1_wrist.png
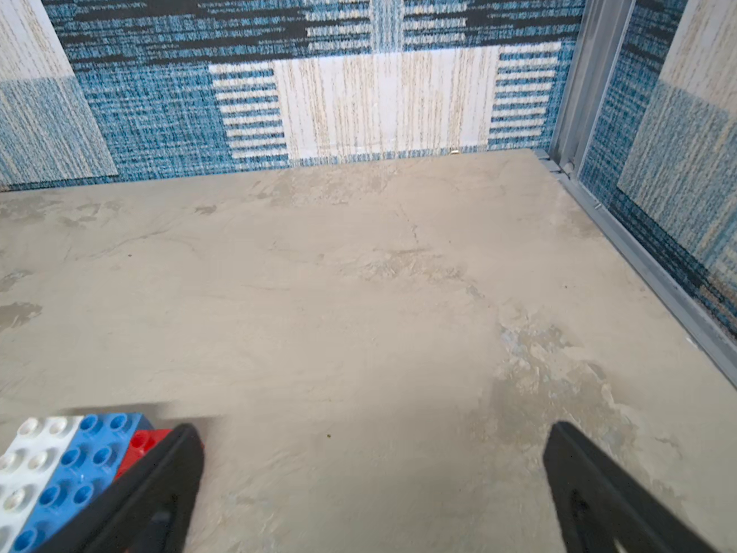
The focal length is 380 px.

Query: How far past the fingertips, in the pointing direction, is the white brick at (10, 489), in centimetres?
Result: 5.1
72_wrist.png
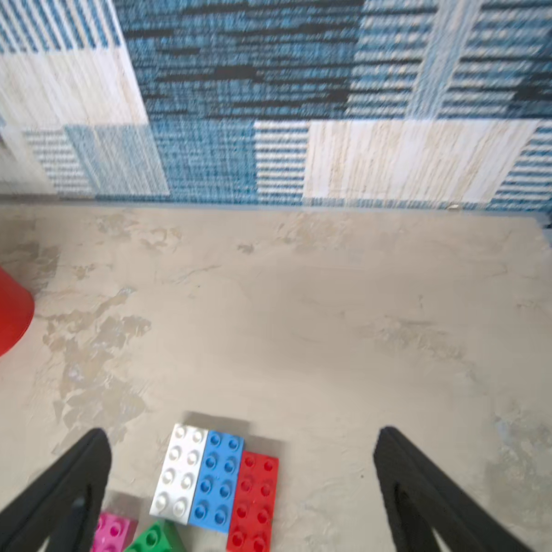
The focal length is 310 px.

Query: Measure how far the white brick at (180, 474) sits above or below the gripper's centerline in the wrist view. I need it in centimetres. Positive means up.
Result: -16.9
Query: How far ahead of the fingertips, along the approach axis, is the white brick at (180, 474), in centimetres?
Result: 10.0
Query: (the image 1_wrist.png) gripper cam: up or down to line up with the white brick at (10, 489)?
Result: down
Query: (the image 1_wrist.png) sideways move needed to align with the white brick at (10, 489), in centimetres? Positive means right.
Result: -18.1
